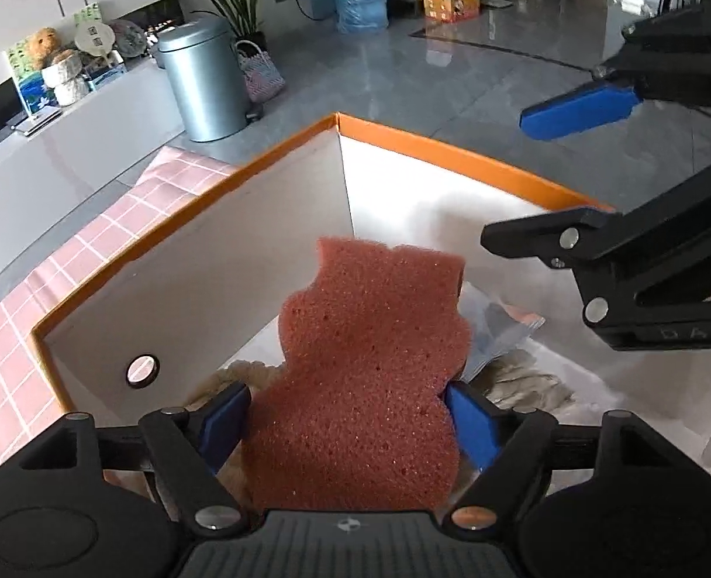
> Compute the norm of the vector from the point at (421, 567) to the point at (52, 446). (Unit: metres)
around 0.069m
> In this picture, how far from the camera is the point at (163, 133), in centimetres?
around 137.9cm
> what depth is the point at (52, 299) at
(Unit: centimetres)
around 31.9cm
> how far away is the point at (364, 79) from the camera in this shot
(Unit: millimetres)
around 1597mm
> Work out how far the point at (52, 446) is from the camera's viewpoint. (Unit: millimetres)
around 65mm
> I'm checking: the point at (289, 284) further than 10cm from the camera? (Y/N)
Y
